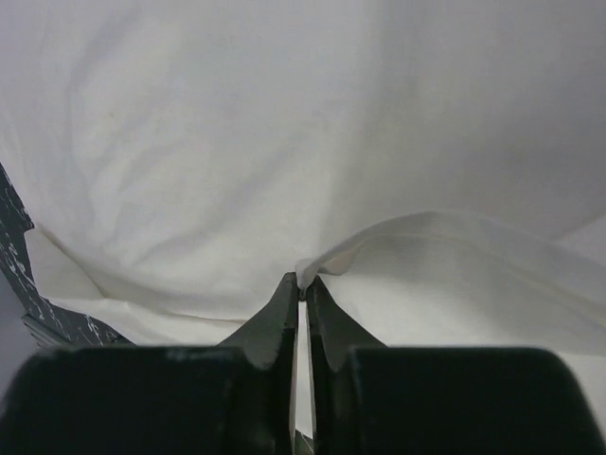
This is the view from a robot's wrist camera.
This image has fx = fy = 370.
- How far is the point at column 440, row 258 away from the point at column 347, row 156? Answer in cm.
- Around 6.1 cm.
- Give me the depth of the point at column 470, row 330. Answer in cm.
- I'd estimate 17.3 cm.
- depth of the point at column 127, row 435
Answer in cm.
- Approximately 3.0 cm.
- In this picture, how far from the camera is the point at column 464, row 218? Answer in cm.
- I'd estimate 14.8 cm.
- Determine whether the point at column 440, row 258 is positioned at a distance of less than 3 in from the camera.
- no
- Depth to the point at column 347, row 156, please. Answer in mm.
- Somewhere near 160 mm.
